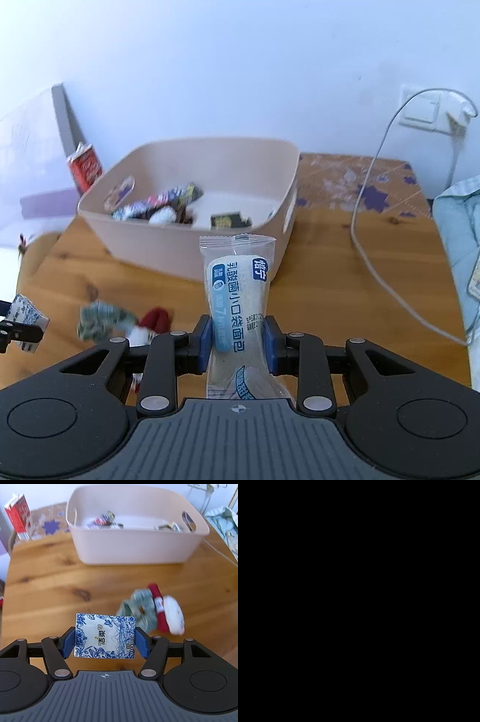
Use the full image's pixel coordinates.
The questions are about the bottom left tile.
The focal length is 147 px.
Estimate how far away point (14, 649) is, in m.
0.079
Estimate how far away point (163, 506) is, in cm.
34.6
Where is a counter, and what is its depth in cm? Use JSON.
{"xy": [47, 576], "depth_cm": 28.8}
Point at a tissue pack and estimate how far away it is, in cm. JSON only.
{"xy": [105, 636], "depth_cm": 12.6}
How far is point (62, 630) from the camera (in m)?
0.242
